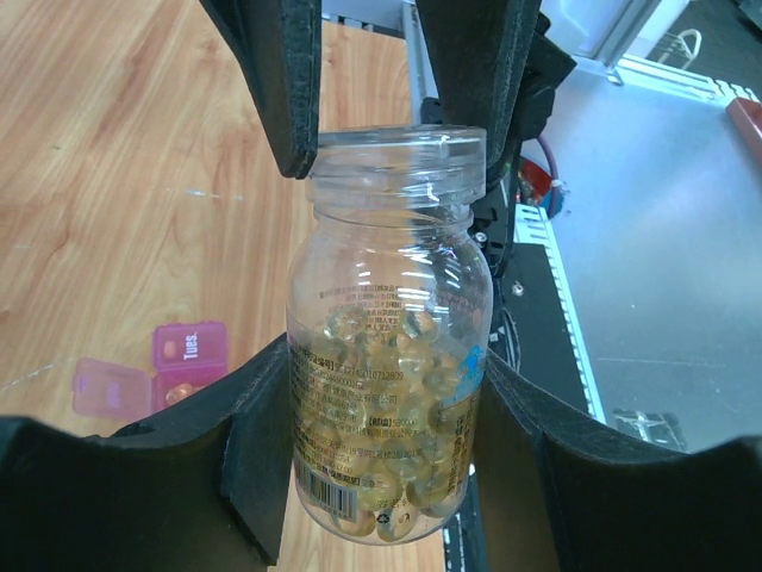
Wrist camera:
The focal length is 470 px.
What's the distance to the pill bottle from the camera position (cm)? 9.5 centimetres
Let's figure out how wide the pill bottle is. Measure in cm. 4.6 centimetres
